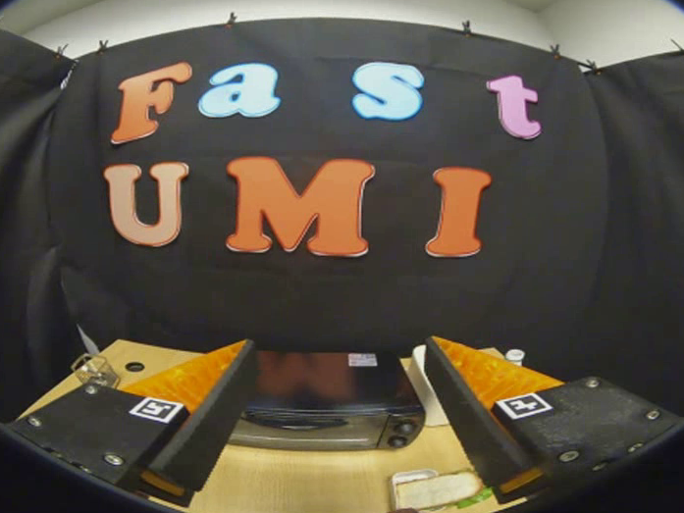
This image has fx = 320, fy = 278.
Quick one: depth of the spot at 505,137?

74.4 cm

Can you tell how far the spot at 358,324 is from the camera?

82.8 cm

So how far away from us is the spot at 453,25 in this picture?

87.7 cm

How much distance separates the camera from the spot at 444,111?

73.0 cm

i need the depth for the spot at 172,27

83.0 cm

